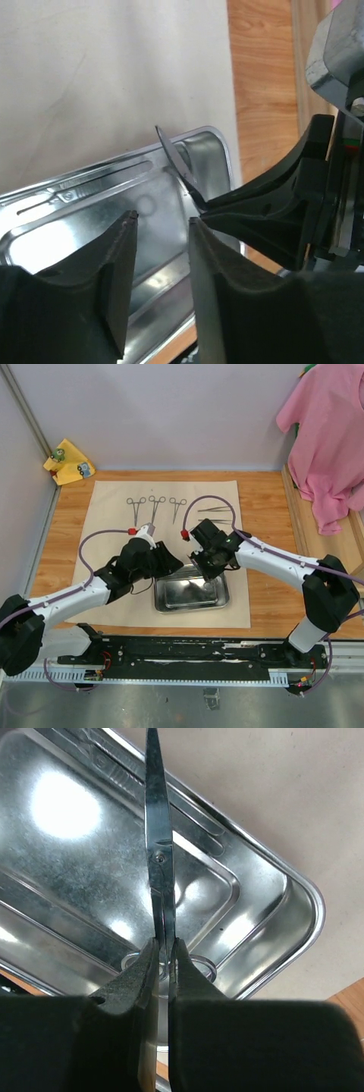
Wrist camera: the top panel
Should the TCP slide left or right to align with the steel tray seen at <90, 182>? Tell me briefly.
From the hand's current position, the steel tray seen at <90, 182> is to the left.
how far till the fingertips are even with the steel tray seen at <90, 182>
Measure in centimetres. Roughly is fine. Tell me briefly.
The axial distance from the jaws to the steel tray seen at <90, 182> is 7 cm.
